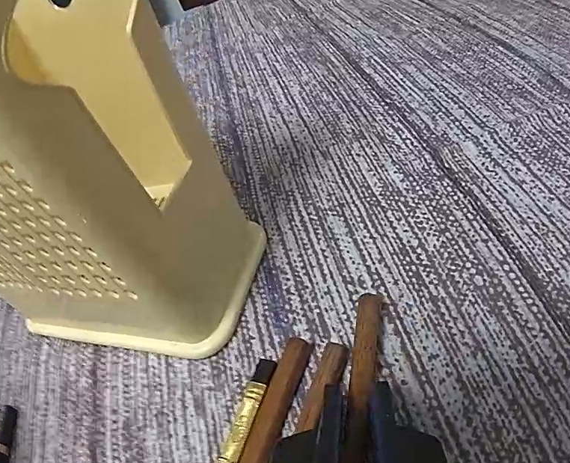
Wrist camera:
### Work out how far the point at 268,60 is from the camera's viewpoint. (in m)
approx. 0.319 m

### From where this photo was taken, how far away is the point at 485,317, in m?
approx. 0.128 m

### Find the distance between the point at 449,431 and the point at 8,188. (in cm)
approx. 13.7 cm

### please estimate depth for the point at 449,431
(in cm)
approx. 11.0 cm

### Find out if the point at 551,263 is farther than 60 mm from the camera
yes

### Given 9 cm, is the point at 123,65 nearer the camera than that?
no

